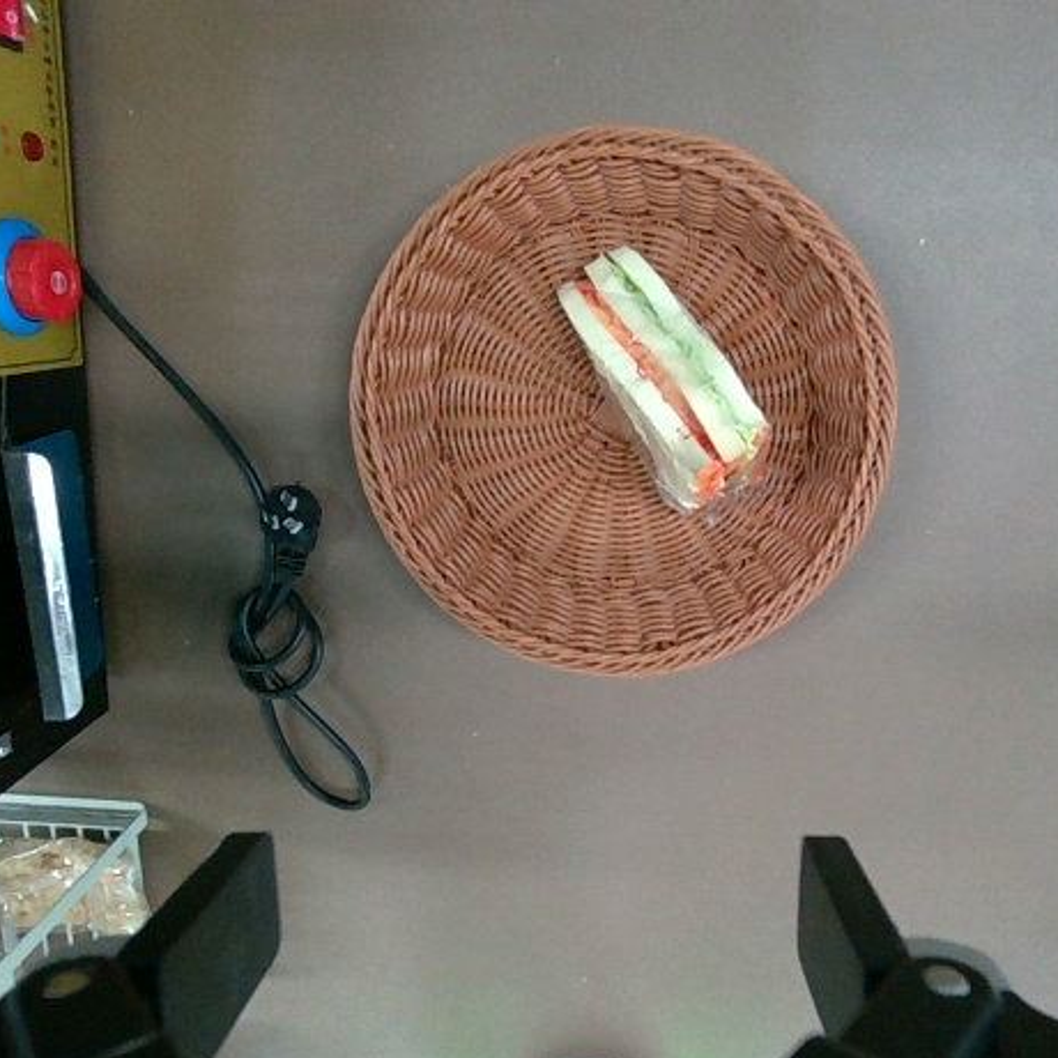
### If the robot turns its camera a little to the left, does the sandwich move toward the middle of the view?
No

### If the sandwich were dragged vertically to the bottom of the photo, would the bottom-left quarter contain it?
No

